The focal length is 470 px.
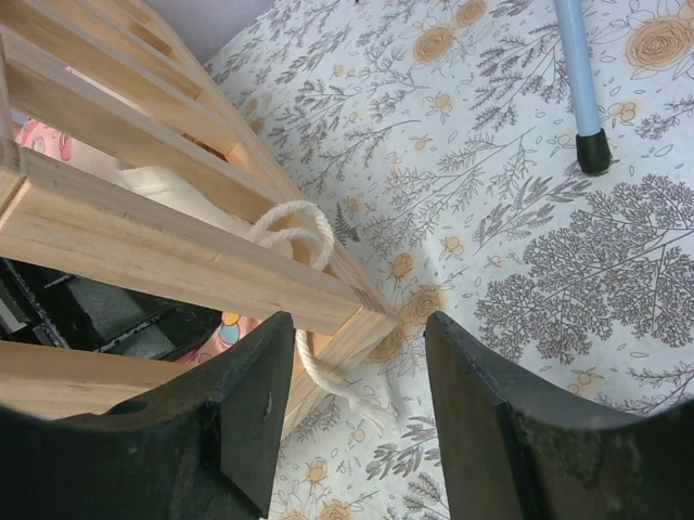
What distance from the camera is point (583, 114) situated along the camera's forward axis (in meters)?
0.28

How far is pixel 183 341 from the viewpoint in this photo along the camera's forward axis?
0.25 metres

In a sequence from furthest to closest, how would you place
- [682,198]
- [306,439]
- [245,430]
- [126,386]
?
[306,439] > [682,198] > [126,386] > [245,430]

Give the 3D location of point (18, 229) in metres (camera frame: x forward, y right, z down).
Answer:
(0.122, -0.084, -0.008)

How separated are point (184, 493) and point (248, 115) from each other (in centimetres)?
54.1

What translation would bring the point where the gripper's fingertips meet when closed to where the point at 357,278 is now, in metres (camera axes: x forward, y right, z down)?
(0.116, 0.002, -0.009)

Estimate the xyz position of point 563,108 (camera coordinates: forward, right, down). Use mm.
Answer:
(334, 156, -109)

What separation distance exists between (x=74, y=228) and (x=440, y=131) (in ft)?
1.04

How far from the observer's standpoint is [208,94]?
1.253 feet

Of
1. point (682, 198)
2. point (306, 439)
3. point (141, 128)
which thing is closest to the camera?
point (141, 128)

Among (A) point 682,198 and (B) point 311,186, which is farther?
(B) point 311,186

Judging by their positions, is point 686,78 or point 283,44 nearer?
point 686,78

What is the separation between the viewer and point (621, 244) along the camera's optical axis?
28.5 centimetres

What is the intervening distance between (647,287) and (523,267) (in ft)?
0.25

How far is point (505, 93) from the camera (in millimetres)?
365

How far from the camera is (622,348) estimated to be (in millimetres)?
268

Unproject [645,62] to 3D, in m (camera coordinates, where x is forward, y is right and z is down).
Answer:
(0.309, 0.202, -0.134)

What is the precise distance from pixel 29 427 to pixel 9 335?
0.714 feet

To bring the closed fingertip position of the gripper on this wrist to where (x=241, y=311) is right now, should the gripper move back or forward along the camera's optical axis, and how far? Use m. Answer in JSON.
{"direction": "forward", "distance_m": 0.038}

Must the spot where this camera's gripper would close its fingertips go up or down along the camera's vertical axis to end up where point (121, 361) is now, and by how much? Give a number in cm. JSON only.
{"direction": "down", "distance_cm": 2.2}

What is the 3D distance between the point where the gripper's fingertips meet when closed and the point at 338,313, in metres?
0.08

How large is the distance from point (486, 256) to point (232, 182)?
18.7 cm

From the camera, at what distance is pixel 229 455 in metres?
0.08

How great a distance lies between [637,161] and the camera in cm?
29.4

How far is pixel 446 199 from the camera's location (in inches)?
14.47

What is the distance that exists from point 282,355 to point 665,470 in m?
0.10

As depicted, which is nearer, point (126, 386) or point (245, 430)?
point (245, 430)
